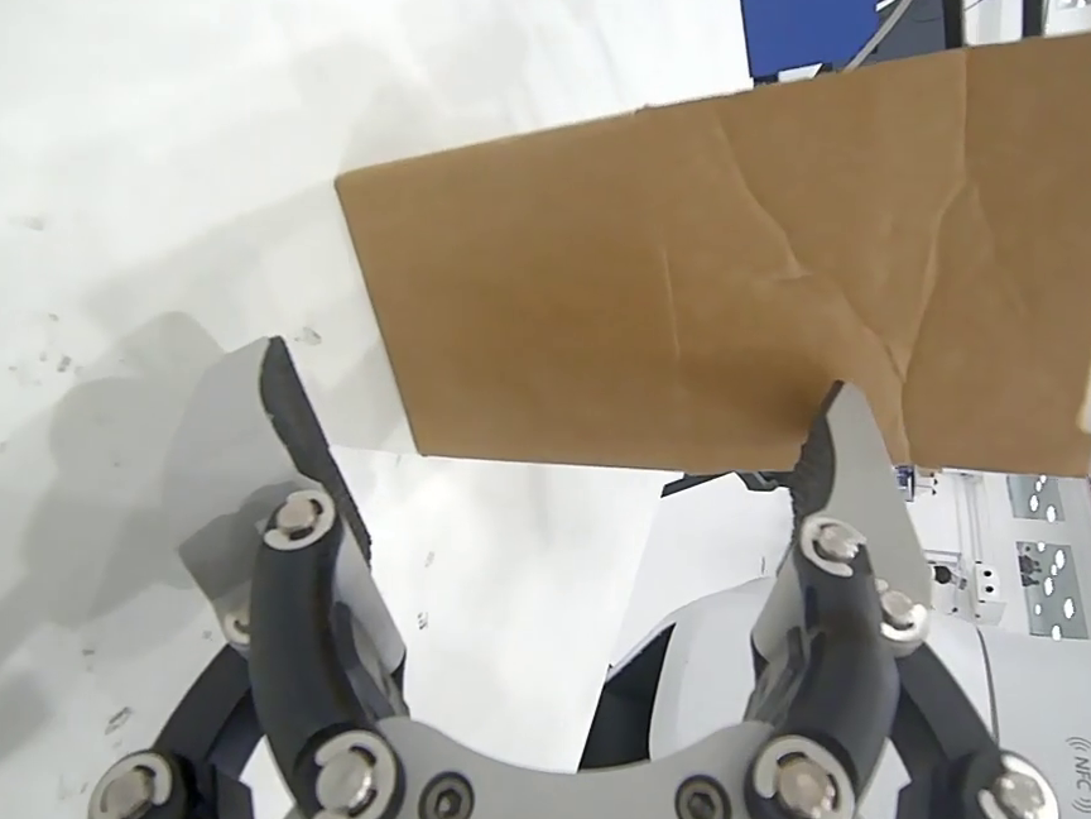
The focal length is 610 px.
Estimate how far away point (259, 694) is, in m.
0.07
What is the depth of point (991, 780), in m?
0.07
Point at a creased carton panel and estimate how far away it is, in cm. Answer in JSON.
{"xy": [746, 269], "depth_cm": 12.3}
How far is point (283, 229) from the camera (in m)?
0.13
